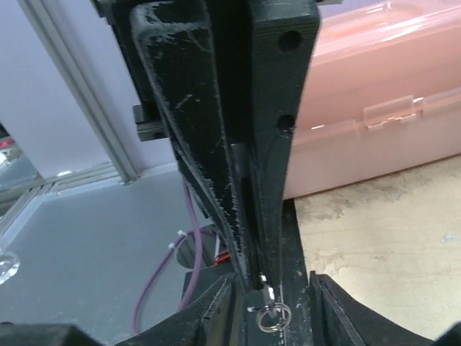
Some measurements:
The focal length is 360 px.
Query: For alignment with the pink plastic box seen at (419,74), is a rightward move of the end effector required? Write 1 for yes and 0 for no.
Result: 1
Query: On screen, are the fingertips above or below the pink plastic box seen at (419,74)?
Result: The fingertips appear below the pink plastic box seen at (419,74) in the 2D image.
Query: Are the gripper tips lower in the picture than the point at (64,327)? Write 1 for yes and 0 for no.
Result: 0.
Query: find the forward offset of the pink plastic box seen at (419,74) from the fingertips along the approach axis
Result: Around 364 mm to go.
